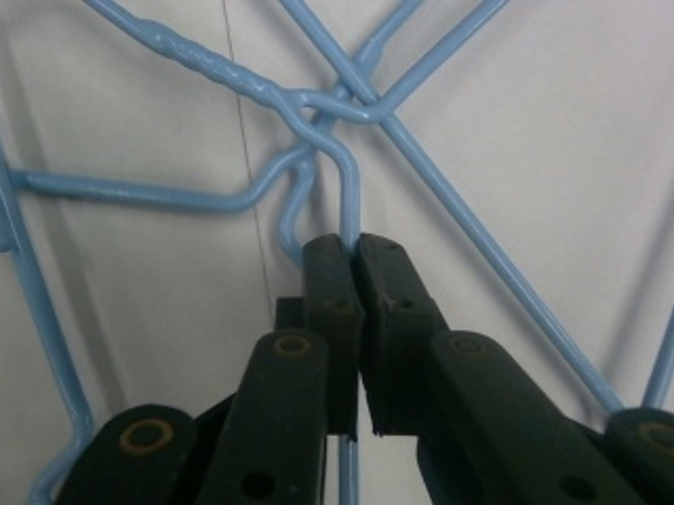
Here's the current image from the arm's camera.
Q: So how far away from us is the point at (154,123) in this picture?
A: The depth is 10.8 centimetres.
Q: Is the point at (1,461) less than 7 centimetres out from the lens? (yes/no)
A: no
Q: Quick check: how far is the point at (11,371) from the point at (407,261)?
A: Straight line: 9.4 centimetres.
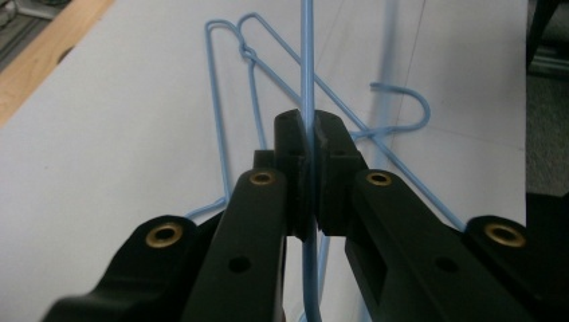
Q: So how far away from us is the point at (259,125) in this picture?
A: The depth is 28.1 centimetres.
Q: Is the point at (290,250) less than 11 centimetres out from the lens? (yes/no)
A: no
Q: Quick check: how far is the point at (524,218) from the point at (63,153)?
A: Straight line: 41.2 centimetres.
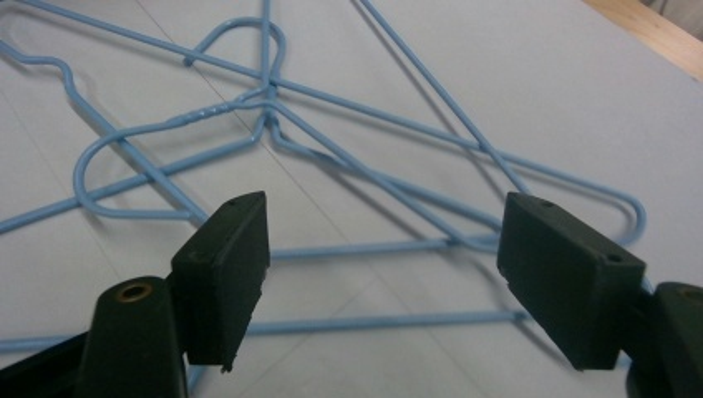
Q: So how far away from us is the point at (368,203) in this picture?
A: The depth is 19.2 centimetres.
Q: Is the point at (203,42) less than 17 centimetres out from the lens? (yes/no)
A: no
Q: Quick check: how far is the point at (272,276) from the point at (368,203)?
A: Straight line: 6.2 centimetres.
